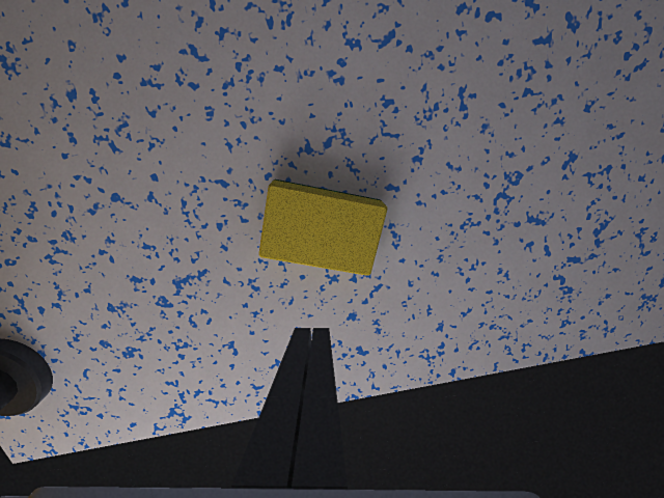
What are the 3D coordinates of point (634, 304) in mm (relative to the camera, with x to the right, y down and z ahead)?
(342, 63, 388)

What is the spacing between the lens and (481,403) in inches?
61.01

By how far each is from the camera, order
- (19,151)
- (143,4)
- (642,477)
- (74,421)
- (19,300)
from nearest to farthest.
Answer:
1. (143,4)
2. (19,151)
3. (19,300)
4. (74,421)
5. (642,477)

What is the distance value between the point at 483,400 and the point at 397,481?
606 millimetres

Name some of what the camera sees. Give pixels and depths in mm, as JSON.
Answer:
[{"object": "sponge", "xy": [321, 227], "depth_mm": 313}]

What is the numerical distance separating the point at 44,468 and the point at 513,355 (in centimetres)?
212.9

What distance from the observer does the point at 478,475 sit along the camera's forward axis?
5.579 ft

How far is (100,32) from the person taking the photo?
0.927 ft

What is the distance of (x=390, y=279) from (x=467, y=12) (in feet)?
0.817

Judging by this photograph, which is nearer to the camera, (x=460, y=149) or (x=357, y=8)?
(x=357, y=8)

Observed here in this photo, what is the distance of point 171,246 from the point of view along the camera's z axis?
345 millimetres

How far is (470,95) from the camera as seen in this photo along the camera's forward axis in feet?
1.014

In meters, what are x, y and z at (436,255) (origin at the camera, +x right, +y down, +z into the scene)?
(0.109, 0.007, 0.359)

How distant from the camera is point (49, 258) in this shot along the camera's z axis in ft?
1.130

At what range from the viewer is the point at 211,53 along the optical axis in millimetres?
291

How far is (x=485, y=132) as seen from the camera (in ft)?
1.050

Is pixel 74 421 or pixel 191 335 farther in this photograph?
pixel 74 421

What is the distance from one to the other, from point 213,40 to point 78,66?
0.117m
